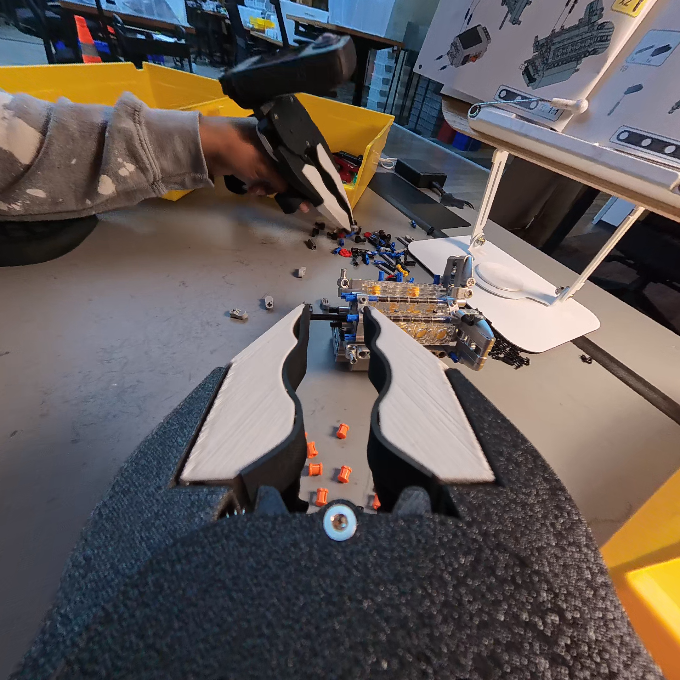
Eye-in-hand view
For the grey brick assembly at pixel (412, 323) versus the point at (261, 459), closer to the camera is the point at (261, 459).
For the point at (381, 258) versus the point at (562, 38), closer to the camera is the point at (562, 38).
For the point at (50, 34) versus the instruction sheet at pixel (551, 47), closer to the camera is the instruction sheet at pixel (551, 47).
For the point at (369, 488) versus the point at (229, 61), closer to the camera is the point at (369, 488).
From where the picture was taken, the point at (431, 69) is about 0.305 m away.
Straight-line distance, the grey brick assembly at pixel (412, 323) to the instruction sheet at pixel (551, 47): 0.268 m.
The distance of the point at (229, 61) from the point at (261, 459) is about 6.299 m.
